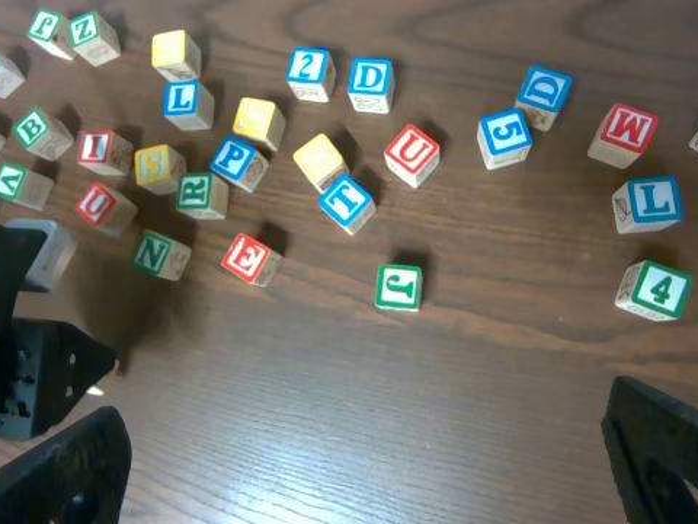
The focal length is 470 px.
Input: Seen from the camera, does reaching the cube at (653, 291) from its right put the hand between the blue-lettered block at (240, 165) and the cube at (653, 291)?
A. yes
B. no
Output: B. no
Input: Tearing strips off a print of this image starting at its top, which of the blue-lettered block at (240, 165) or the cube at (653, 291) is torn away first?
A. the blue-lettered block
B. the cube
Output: A. the blue-lettered block
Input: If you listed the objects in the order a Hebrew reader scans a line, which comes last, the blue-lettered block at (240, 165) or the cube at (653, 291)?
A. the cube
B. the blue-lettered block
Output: B. the blue-lettered block
